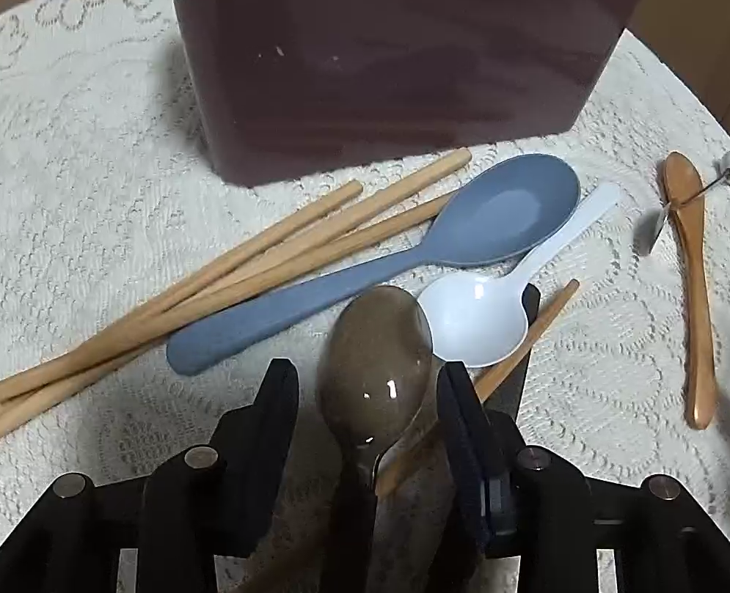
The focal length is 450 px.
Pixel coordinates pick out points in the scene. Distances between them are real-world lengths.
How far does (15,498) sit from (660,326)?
0.803ft

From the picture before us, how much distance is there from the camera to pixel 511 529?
6.9cm

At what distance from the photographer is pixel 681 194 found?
0.606 feet

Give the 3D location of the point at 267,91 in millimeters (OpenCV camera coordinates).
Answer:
(-31, -64, 130)

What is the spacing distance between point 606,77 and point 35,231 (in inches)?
12.75

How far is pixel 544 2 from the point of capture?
12.5cm

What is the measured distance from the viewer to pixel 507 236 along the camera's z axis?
0.16m

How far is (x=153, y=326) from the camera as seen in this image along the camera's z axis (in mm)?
131

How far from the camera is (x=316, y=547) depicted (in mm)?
113

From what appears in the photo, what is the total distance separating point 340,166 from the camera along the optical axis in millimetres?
173

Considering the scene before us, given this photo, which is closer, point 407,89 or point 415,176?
point 407,89

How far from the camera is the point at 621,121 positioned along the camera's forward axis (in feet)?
0.70

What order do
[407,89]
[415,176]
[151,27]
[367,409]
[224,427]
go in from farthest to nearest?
1. [151,27]
2. [415,176]
3. [407,89]
4. [367,409]
5. [224,427]

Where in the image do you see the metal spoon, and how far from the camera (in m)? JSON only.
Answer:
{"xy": [379, 365], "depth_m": 0.122}

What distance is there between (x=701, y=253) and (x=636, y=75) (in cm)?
15.3

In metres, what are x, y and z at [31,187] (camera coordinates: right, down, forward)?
(-0.147, -0.044, 0.155)

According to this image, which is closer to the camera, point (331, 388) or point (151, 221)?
point (331, 388)

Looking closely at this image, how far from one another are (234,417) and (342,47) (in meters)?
0.11
